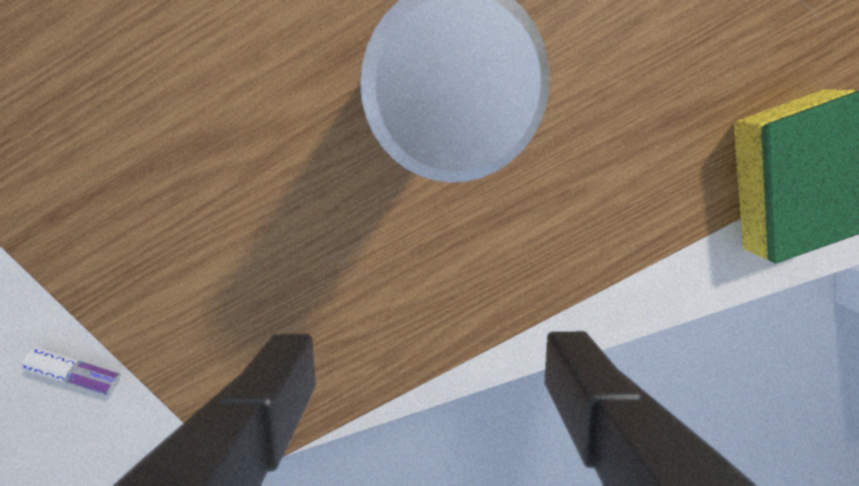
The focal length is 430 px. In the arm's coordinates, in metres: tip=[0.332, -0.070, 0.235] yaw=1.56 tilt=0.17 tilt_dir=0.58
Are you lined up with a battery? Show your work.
Battery: pixel (70, 371)
Where the gripper would land: (402, 199)
Offset right in the image: about -0.210 m
Offset up in the image: about -0.099 m
Image right, in the arm's axes = (cos(yaw), sin(yaw)) = (cos(1.56), sin(1.56)) = (0.011, 1.000)
Image up, in the arm's axes = (-sin(yaw), cos(yaw)) = (-1.000, 0.011)
Move = offset right * image right + offset up * image up = -0.210 * (0.011, 1.000) + (-0.099) * (-1.000, 0.011) = (0.097, -0.211) m
New position = tip + move = (0.332, -0.070) + (0.097, -0.211) = (0.429, -0.281) m
Length of the move = sqrt(0.097^2 + (-0.211)^2) = 0.232 m
Lined up (within 0.02 m)? 0.232 >= 0.02, so no
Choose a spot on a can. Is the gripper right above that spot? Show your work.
Can: pixel (455, 85)
Where the gripper would land: (402, 199)
Offset right in the image: about 0.010 m
Offset up in the image: about 0.066 m
Image right, in the arm's axes = (cos(yaw), sin(yaw)) = (cos(1.56), sin(1.56)) = (0.011, 1.000)
Image up, in the arm's axes = (-sin(yaw), cos(yaw)) = (-1.000, 0.011)
Move = offset right * image right + offset up * image up = 0.010 * (0.011, 1.000) + 0.066 * (-1.000, 0.011) = (-0.066, 0.011) m
New position = tip + move = (0.332, -0.070) + (-0.066, 0.011) = (0.266, -0.059) m
Length of the move = sqrt((-0.066)^2 + 0.011^2) = 0.067 m
Lined up (within 0.02 m)? 0.067 >= 0.02, so no
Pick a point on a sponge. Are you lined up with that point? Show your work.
Sponge: pixel (799, 175)
Where the gripper would land: (402, 199)
Offset right in the image: about 0.232 m
Offset up in the image: about 0.013 m
Image right, in the arm's axes = (cos(yaw), sin(yaw)) = (cos(1.56), sin(1.56)) = (0.011, 1.000)
Image up, in the arm's axes = (-sin(yaw), cos(yaw)) = (-1.000, 0.011)
Move = offset right * image right + offset up * image up = 0.232 * (0.011, 1.000) + 0.013 * (-1.000, 0.011) = (-0.010, 0.232) m
New position = tip + move = (0.332, -0.070) + (-0.010, 0.232) = (0.322, 0.162) m
Length of the move = sqrt((-0.010)^2 + 0.232^2) = 0.232 m
Lined up (within 0.02 m)? 0.232 >= 0.02, so no
